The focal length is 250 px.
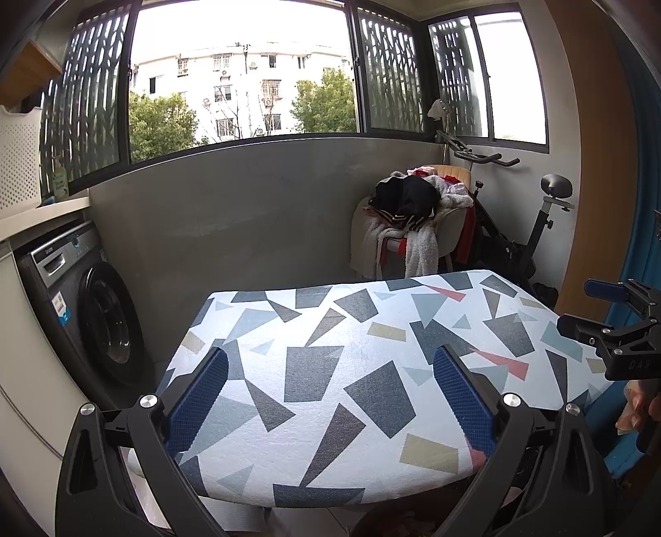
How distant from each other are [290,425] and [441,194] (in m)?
1.226

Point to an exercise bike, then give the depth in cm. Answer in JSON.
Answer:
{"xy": [536, 239], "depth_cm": 106.9}

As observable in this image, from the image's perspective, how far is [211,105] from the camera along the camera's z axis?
101.7cm

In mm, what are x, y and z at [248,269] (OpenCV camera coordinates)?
(-419, -27, 1282)

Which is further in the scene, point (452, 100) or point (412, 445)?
point (452, 100)

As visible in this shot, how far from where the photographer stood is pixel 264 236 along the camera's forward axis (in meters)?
1.265

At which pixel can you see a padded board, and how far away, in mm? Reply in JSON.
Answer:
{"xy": [355, 372], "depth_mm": 440}

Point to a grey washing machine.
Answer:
(91, 306)

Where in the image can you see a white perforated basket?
(17,161)

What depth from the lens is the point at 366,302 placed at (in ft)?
2.155

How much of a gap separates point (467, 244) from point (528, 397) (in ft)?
3.671

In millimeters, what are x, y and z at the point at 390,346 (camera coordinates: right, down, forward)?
(125, 147, 496)

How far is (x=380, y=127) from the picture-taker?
1.603m

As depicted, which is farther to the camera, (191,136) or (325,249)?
(325,249)

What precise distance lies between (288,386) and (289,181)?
106.0 cm

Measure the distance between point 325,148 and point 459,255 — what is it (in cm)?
94.8

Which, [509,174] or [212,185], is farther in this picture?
[509,174]

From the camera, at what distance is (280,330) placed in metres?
0.574

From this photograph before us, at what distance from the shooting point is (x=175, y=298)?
1099mm

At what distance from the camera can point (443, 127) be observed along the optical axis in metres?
1.690

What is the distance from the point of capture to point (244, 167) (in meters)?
1.081
